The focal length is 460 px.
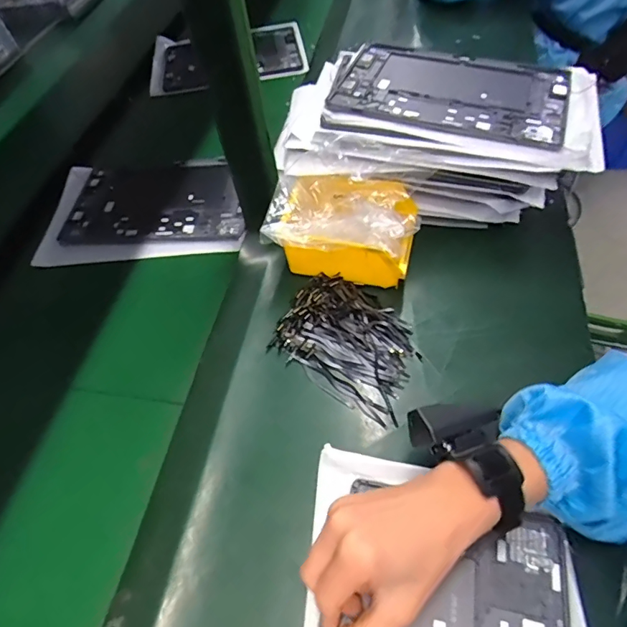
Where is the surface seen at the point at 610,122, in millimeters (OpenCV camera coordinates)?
(860, -554, 1347)

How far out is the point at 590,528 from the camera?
34.1 cm

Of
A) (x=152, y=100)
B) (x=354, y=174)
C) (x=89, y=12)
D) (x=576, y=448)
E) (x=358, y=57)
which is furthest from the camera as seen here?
(x=89, y=12)

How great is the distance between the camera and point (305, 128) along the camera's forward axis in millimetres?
538

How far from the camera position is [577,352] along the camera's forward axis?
0.479 m

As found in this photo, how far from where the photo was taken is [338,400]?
0.448 m

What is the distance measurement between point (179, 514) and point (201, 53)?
0.405m

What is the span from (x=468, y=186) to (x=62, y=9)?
3.492ft

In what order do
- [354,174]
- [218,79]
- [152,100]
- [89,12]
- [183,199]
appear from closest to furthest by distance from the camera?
[218,79], [354,174], [183,199], [152,100], [89,12]

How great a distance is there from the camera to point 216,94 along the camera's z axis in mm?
441

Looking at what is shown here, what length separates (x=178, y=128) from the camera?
731 millimetres

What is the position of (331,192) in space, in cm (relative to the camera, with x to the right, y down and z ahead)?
(1.9, -13.2, 50.9)

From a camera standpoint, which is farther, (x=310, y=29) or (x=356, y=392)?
(x=310, y=29)

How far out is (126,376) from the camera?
0.482 meters

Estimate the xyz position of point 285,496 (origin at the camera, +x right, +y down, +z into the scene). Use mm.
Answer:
(-24, 159, 402)

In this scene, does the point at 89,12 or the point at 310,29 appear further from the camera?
the point at 89,12

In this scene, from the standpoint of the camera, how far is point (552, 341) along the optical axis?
0.495m

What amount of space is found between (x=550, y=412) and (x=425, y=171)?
27.7cm

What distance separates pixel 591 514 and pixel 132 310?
471 mm

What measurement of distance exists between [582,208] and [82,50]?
4.957 feet

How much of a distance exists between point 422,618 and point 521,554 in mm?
90

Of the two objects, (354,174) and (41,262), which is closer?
(354,174)

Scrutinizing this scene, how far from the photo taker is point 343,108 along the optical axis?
520 mm
